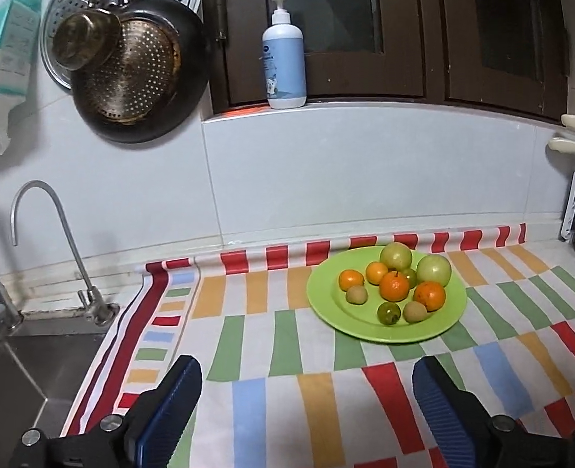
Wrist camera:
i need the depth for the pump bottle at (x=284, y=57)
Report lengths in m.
about 0.401 m

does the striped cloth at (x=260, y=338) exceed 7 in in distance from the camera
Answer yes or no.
yes

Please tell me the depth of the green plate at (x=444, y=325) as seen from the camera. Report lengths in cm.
about 31.7 cm

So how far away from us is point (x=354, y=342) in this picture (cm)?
about 33.9 cm

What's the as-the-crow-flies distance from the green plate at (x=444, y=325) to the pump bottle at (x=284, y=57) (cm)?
about 41.2 cm

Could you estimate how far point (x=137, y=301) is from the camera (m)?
about 0.458 m

